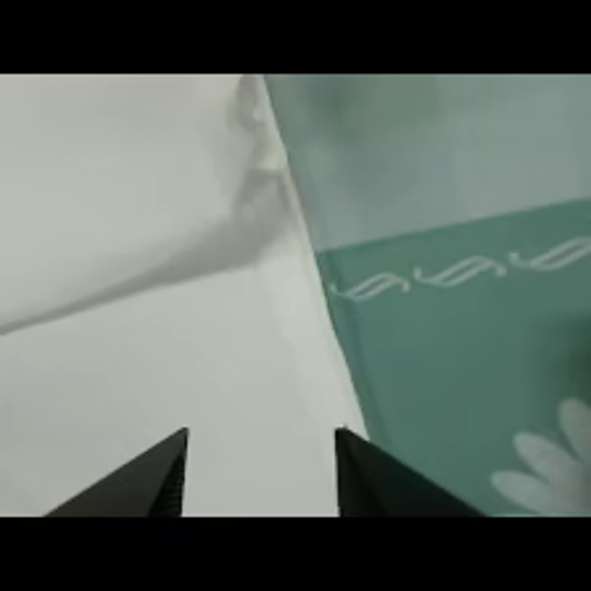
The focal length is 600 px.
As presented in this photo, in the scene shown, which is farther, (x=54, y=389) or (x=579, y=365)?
(x=54, y=389)

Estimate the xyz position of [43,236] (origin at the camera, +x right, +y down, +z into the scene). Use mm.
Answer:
(-115, -50, 326)

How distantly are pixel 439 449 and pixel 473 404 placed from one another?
0.087 feet

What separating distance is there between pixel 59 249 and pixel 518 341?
23.1cm

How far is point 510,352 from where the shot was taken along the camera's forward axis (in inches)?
9.32

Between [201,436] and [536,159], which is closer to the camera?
[536,159]

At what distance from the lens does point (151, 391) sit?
1.071 feet

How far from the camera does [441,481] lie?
26.6 centimetres

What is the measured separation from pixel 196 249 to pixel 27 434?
7.20 inches

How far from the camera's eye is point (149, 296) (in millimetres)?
308

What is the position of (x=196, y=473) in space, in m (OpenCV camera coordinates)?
(-0.033, 0.079, 0.330)

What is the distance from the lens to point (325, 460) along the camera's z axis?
0.290 meters

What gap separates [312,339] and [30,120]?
180mm

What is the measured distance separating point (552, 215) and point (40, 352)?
27.5 cm

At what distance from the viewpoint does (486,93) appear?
8.48 inches

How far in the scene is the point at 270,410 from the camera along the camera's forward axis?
29.6cm

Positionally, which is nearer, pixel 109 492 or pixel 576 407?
pixel 109 492

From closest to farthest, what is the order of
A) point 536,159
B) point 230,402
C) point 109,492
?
point 109,492
point 536,159
point 230,402

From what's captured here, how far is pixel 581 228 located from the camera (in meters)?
0.214

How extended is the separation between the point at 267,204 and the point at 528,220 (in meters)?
0.105

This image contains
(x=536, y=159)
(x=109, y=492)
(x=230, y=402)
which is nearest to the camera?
(x=109, y=492)

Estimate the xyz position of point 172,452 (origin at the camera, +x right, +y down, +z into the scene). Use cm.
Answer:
(-2.4, 3.5, 17.0)

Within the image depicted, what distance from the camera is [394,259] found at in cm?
24.7
